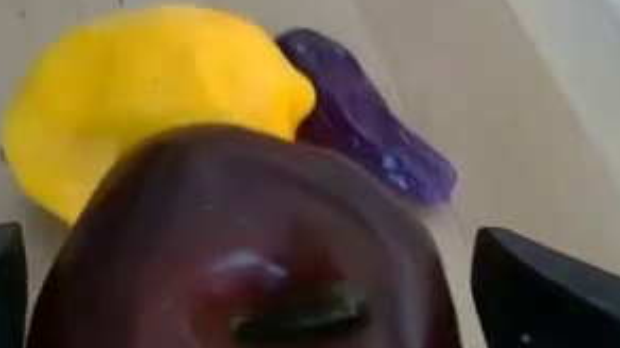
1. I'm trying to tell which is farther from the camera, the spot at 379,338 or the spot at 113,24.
The spot at 113,24
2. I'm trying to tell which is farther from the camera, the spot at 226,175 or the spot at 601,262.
The spot at 601,262
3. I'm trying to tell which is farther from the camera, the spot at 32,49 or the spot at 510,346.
The spot at 32,49
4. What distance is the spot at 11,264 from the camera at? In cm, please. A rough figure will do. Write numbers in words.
Nine centimetres
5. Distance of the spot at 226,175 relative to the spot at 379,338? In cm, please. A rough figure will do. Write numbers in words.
Three centimetres
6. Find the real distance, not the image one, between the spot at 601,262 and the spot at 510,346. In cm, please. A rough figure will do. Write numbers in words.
Ten centimetres
